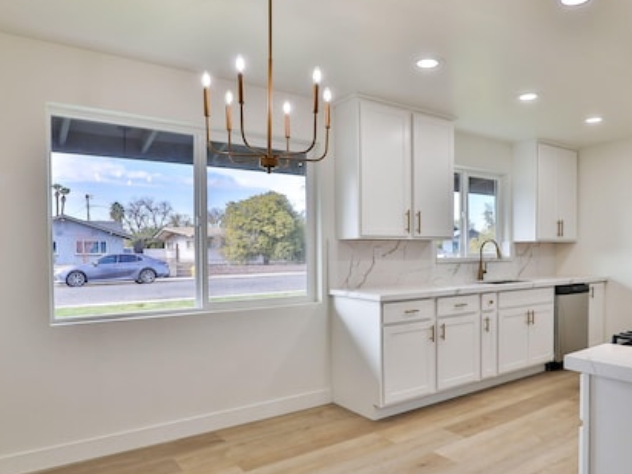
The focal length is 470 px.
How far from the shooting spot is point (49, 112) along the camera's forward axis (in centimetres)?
309

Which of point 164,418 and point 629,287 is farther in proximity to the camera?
point 629,287

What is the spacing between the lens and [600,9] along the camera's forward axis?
91.4 inches

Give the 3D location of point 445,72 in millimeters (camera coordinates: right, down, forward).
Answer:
(907, -1134, 3252)

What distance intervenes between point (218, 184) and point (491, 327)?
8.54 feet

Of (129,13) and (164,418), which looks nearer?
(129,13)

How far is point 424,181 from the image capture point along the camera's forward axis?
13.5 ft

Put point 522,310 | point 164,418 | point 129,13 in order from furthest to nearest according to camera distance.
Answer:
1. point 522,310
2. point 164,418
3. point 129,13

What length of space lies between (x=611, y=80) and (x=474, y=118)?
128 cm

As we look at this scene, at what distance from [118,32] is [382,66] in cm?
158

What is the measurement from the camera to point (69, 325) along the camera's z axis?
3049mm

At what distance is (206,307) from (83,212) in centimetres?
99

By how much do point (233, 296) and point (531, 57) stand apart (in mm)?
2643

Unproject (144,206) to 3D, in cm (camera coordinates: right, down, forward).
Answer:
(-113, -20, 336)

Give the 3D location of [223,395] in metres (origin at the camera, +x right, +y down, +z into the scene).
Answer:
(-0.65, 1.14, 3.47)

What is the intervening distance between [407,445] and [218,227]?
202cm

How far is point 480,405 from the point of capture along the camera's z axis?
3.70 meters

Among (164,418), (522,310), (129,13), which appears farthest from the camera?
(522,310)

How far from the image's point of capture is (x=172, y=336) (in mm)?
3337

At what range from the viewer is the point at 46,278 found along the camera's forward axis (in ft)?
9.88

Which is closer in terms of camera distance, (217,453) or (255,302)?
(217,453)

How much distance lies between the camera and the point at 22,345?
2.94 metres

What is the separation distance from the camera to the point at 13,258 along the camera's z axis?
9.65 ft
